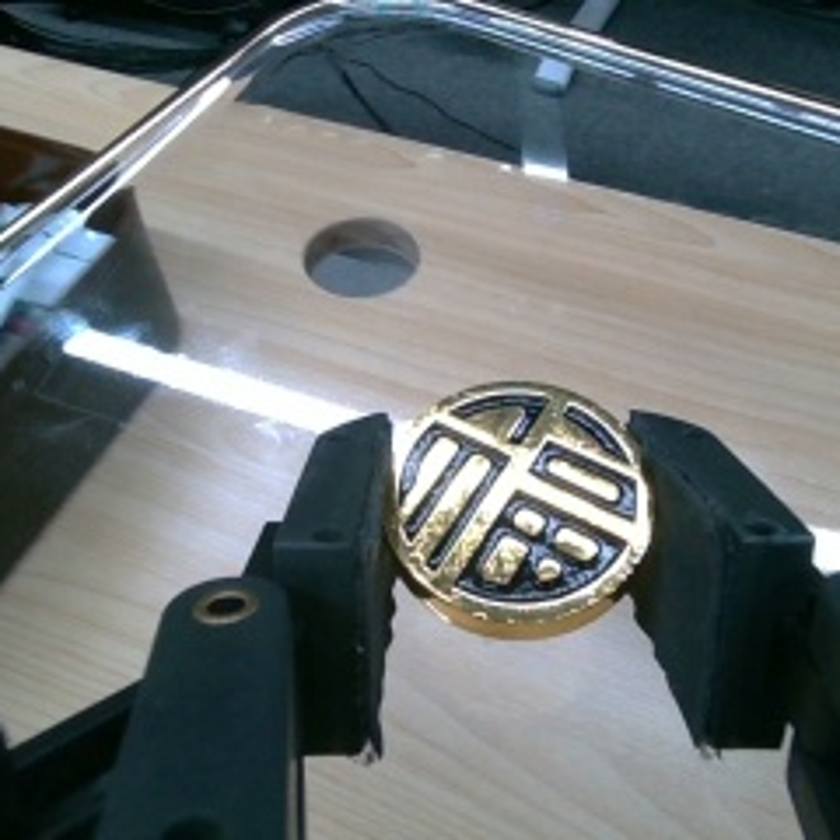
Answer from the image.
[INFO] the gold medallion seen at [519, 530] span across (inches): 1.2
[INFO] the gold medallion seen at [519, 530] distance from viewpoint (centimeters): 8.7
